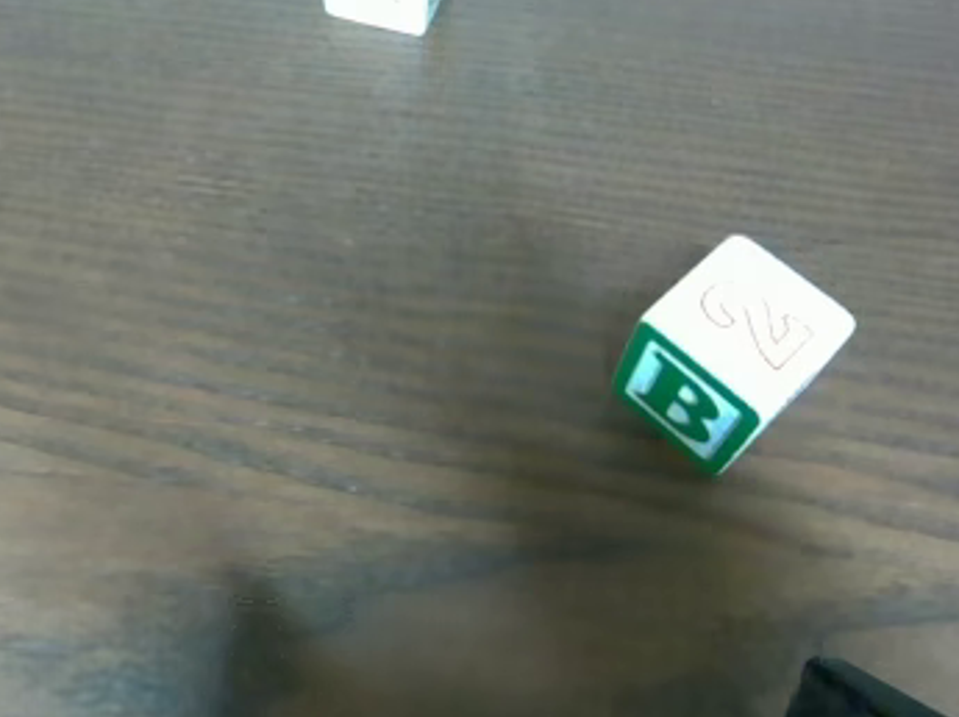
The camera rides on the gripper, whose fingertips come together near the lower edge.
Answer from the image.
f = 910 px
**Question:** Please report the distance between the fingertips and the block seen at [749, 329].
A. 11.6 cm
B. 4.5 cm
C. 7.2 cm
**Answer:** A

